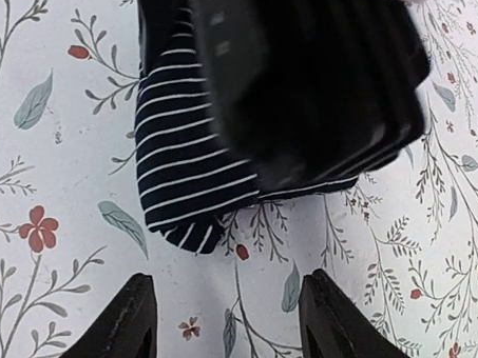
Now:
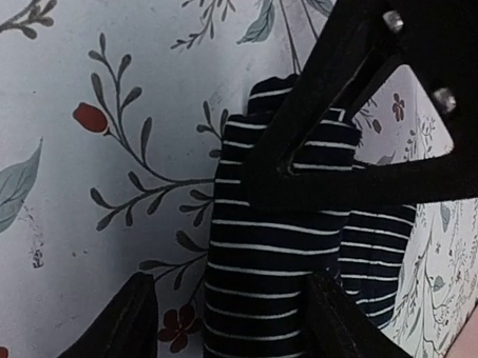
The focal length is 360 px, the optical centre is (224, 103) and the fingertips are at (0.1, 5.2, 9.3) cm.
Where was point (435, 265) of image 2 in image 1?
[454, 144]
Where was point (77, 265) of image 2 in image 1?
[83, 139]
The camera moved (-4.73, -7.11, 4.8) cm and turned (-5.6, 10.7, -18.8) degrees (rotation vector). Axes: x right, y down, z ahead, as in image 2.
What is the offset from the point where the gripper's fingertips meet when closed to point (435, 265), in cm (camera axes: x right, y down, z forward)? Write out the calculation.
Same point in image 1: (454, 144)
Lens distortion: too large to triangulate
Depth ~ 23.0 cm
Right of the camera ~ 16.6 cm
Down from the camera ~ 12.8 cm
Offset = (right, down, depth) - fingertips = (16.6, 12.8, 23.0) - (0.1, 5.2, 9.3) = (16.5, 7.6, 13.7) cm
Between the fingers? no
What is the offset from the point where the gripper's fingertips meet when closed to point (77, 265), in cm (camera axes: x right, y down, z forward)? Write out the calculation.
Same point in image 1: (83, 139)
Lens distortion: too large to triangulate
Depth ~ 9.1 cm
Right of the camera ~ -4.3 cm
Down from the camera ~ 4.7 cm
Offset = (right, down, depth) - fingertips = (-4.3, 4.7, 9.1) - (0.1, 5.2, 9.3) = (-4.4, -0.5, -0.2) cm
Between the fingers? maybe
